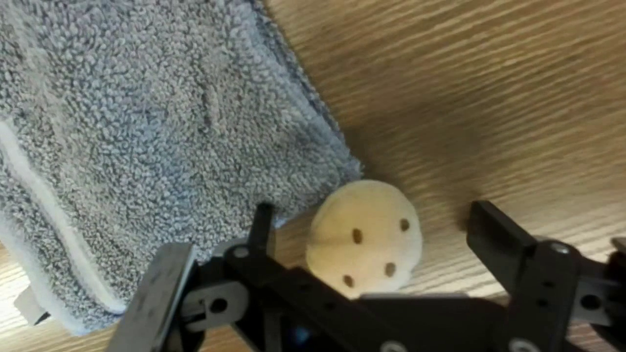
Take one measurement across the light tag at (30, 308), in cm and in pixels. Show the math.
Physical size ≈ 2.0 cm
Edges: (20, 293), (40, 322)
Size in the image = √((40 − 20)² + (322 − 293)²) = 35 px
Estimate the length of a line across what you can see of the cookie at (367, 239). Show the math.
Physical size ≈ 4.9 cm
Edges: (315, 215), (418, 263)
Size in the image = √((418 − 315)² + (263 − 215)²) = 114 px
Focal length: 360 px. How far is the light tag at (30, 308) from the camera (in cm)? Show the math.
Depth = focal length × physical size / size in the image = 360 × 2.0 / 35 = 20.6 cm
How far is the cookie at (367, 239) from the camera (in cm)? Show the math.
Depth = focal length × physical size / size in the image = 360 × 4.9 / 114 = 15.5 cm
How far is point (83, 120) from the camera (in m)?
0.160
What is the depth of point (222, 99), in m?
0.152
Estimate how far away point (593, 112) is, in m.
0.144
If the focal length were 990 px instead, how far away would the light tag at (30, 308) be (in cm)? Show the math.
Depth = focal length × physical size / size in the image = 990 × 2.0 / 35 = 56.6 cm
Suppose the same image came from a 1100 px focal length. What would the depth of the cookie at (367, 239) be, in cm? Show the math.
Depth = focal length × physical size / size in the image = 1100 × 4.9 / 114 = 47.3 cm
